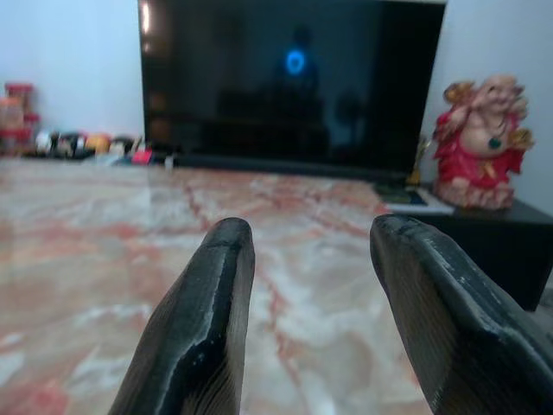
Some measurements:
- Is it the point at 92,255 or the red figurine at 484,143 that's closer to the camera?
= point at 92,255
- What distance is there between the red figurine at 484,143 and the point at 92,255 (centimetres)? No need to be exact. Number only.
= 124
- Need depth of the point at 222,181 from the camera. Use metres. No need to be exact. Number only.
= 0.75
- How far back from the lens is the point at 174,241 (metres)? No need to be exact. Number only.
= 0.46
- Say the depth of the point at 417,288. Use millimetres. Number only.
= 73
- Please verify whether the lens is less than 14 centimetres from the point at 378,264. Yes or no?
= Yes.
